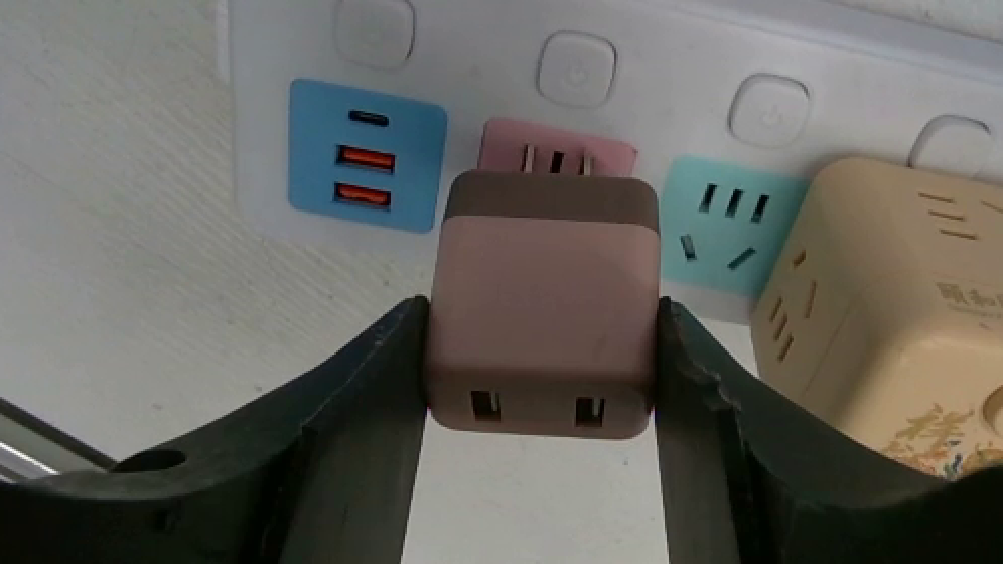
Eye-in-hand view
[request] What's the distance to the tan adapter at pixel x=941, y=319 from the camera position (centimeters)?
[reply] roughly 12.7 centimeters
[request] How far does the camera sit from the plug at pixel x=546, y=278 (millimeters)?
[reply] roughly 138 millimeters
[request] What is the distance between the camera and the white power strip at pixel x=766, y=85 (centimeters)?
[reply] roughly 16.3 centimeters
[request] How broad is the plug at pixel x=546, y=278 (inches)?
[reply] roughly 1.5 inches
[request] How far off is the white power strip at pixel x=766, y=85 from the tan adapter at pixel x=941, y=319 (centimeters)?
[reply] roughly 6.1 centimeters
